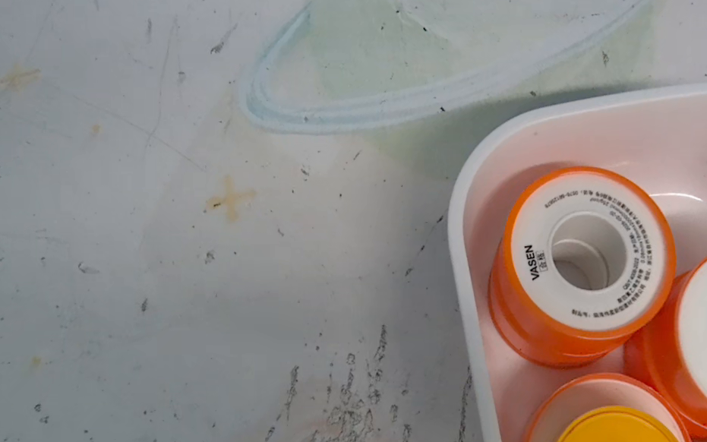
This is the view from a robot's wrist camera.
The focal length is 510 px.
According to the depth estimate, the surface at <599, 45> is 28.2 cm from the camera.
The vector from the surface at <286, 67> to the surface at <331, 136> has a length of 4.8 cm.
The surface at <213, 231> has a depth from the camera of 28.6 cm.
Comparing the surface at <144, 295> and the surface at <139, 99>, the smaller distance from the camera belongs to the surface at <144, 295>.
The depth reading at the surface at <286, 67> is 31.4 cm.
